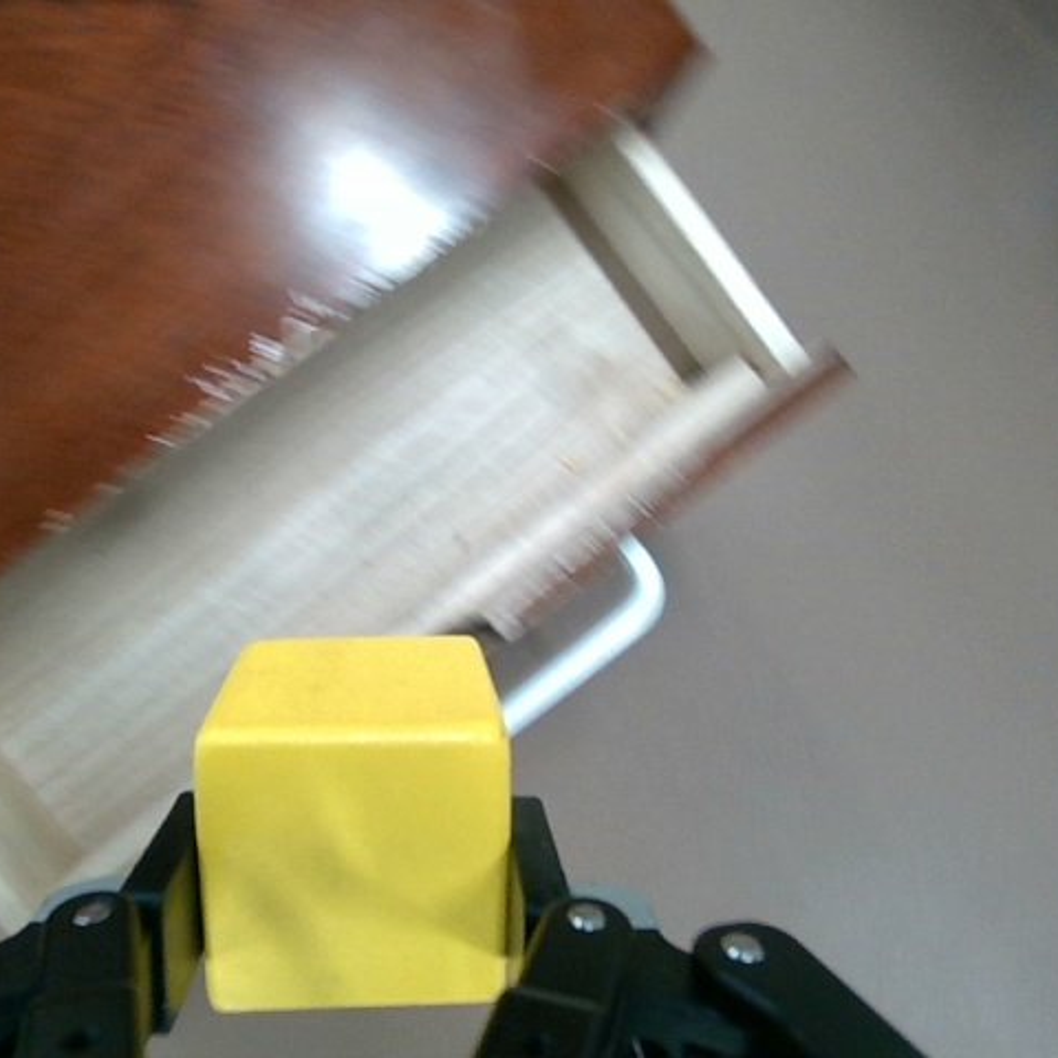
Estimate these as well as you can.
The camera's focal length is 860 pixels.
For my lab report, what is the width of the block located at 349,847? Tell me briefly. For the block located at 349,847, the width is 2.0 in.
Which is the more faraway one, the tray located at 327,574 or the block located at 349,847? Use a full sentence. Checking the tray located at 327,574 against the block located at 349,847, the farther from the camera turns out to be the tray.
